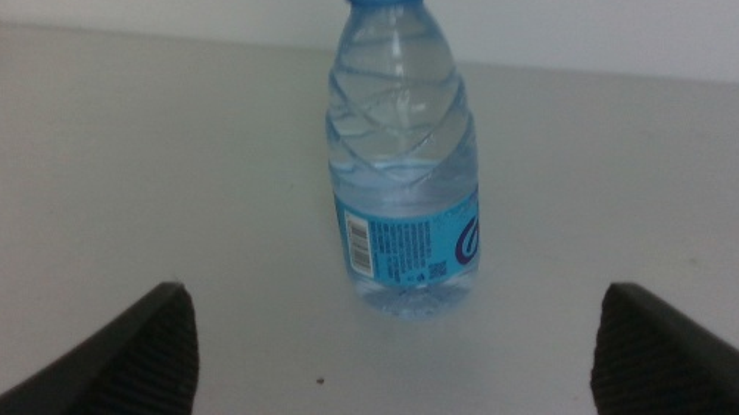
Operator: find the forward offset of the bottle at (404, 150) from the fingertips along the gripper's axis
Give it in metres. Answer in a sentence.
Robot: For the fingertips to be even with the bottle at (404, 150), the arm must advance 0.148 metres.
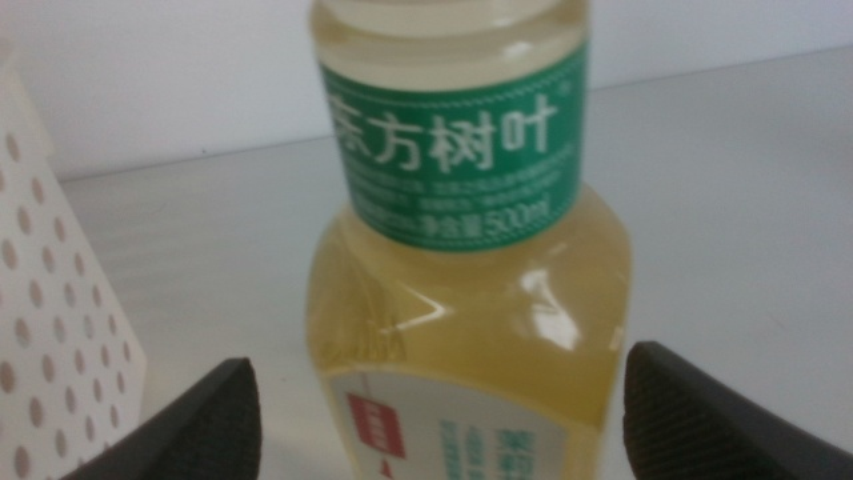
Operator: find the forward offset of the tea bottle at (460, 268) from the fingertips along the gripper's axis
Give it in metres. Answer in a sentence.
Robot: For the fingertips to be even with the tea bottle at (460, 268), the arm must advance 0.188 metres.
